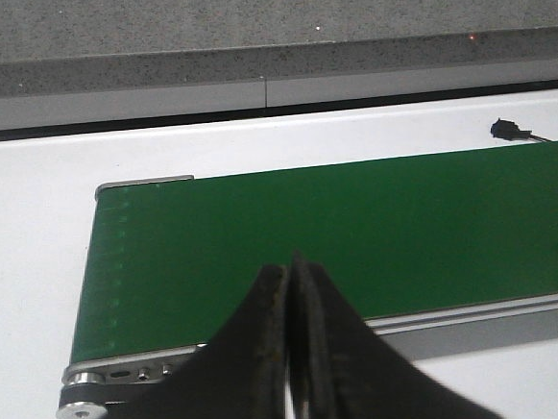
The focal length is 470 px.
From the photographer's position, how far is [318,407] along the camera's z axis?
7.3cm

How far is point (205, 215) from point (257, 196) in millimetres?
46

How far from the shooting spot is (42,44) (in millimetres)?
494

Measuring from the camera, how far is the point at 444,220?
36.5 centimetres

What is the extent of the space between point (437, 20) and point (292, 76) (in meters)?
0.179

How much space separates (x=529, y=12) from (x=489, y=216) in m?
0.325

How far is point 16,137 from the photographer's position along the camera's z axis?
0.546 metres

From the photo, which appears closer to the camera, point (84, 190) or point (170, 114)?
point (84, 190)

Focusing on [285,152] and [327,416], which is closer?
[327,416]

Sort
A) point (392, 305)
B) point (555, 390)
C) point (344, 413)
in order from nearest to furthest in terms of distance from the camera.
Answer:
point (344, 413) → point (392, 305) → point (555, 390)

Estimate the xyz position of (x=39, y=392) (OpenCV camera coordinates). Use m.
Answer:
(-0.170, 0.130, 0.349)

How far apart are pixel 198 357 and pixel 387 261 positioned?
27.9 cm

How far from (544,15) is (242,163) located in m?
0.395

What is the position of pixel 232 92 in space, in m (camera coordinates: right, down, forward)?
(-0.054, -0.137, 0.547)

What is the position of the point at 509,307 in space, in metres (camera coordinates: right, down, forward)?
(0.155, 0.065, 0.320)

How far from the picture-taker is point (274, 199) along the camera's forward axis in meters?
0.382

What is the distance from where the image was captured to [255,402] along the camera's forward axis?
0.207ft

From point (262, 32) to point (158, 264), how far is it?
30.1 centimetres

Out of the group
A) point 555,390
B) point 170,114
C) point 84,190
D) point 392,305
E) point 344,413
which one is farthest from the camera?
point 170,114

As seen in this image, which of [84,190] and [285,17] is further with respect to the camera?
[285,17]

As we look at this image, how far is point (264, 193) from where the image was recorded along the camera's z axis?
1.271ft

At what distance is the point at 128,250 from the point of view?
0.349 m

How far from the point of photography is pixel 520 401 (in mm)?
338
